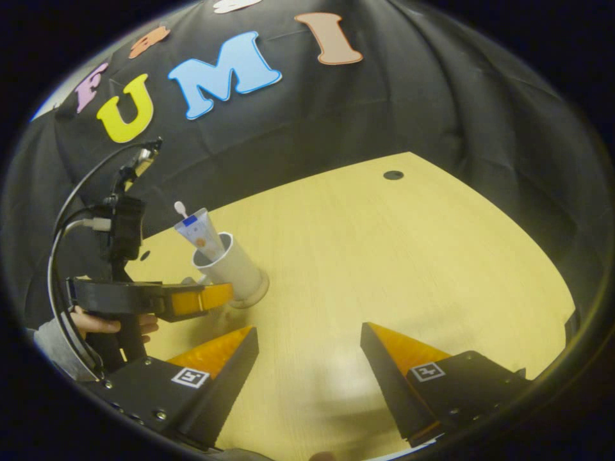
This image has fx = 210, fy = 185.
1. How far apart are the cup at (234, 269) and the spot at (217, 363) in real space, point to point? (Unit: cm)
20.3
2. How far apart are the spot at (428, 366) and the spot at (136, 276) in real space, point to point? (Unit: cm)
75.2
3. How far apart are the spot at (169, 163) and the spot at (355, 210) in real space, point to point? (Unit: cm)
67.4
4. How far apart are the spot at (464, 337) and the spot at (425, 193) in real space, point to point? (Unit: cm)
35.2
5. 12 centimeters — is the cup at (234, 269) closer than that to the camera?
nope
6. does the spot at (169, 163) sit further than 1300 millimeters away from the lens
nope
